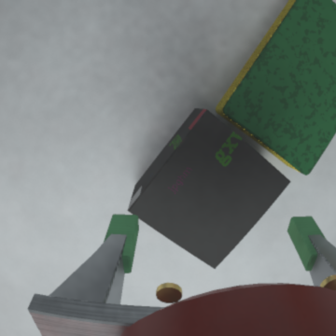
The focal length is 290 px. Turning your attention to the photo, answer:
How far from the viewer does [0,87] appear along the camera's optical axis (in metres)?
0.175

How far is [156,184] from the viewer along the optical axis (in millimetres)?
142

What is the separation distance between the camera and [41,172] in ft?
0.621

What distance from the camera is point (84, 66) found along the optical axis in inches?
6.88

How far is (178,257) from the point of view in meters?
0.206

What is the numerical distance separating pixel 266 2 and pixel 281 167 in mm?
118

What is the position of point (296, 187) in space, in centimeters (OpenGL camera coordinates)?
(9.5, -1.4, -19.7)

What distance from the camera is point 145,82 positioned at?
17.8 cm

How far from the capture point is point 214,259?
0.499ft

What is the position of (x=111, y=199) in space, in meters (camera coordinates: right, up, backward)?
(-0.039, -0.022, -0.195)

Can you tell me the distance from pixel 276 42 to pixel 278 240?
14.4cm

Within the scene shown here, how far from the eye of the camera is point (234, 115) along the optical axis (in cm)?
15.6

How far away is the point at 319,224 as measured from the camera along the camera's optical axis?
8.05 inches

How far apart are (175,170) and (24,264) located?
15.8 centimetres

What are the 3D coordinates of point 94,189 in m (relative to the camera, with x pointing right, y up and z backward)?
(-0.051, -0.014, -0.193)

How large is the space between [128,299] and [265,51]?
0.672ft
